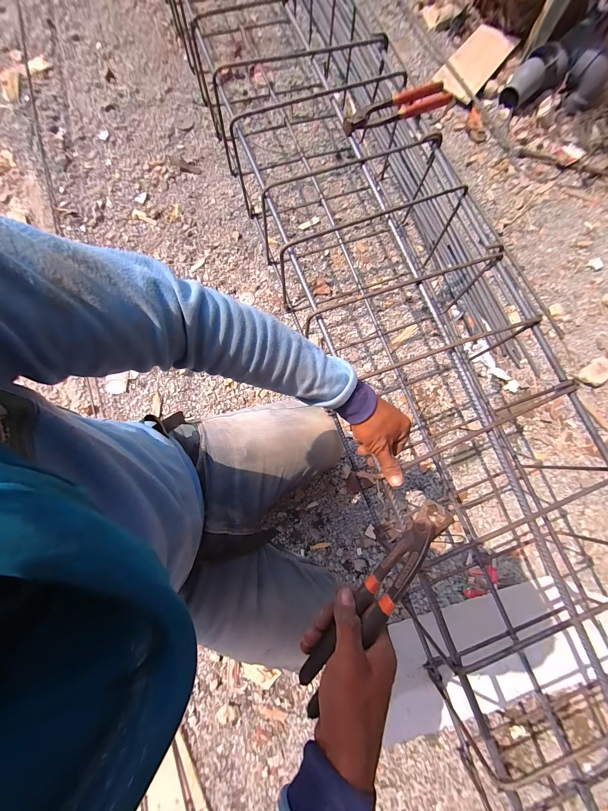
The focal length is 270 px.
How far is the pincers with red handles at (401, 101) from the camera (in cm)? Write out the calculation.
Edges: (342, 128), (450, 93)
Physical size ≈ 21.1 cm
Size in pixels = √((450 - 342)² + (128 - 93)²) = 114 px
Distance from the camera = focal length · physical size / size in pixels = 270 · 21.1 / 114 = 50.0 cm
